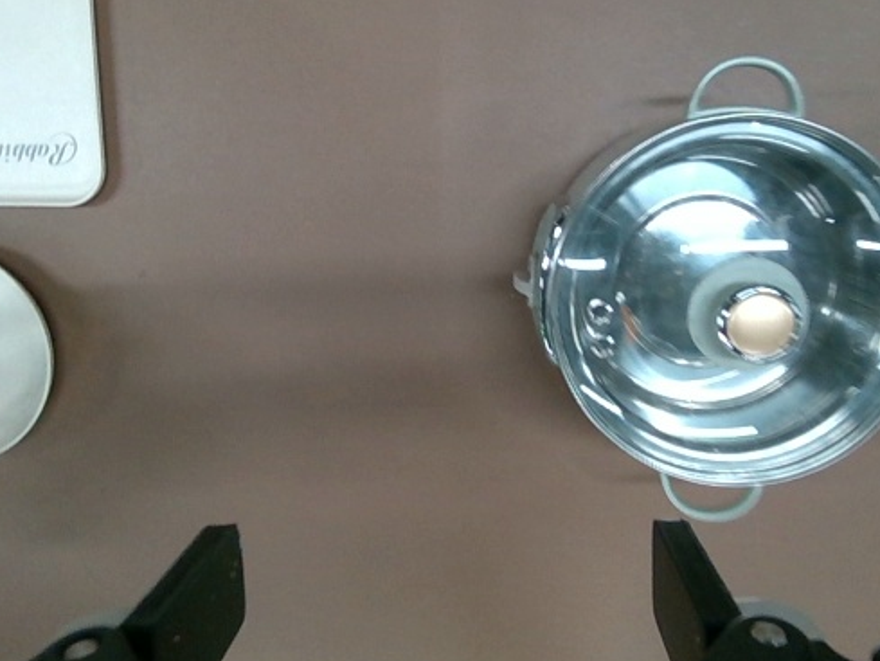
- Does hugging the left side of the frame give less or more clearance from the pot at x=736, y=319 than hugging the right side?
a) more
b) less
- a
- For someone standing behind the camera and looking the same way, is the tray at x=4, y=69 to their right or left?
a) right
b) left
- b
